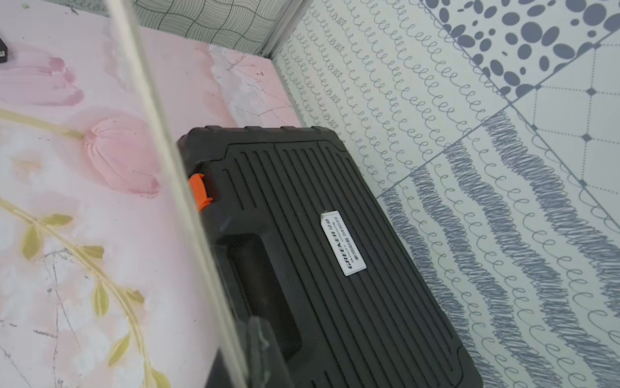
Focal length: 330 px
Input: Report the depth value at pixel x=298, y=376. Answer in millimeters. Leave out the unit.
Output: 290
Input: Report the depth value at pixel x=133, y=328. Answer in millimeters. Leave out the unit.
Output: 286
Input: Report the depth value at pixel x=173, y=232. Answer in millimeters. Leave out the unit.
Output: 354
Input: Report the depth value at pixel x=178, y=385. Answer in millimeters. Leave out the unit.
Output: 293
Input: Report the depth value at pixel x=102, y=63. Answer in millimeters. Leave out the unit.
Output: 394
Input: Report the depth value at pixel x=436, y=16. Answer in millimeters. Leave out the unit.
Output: 488
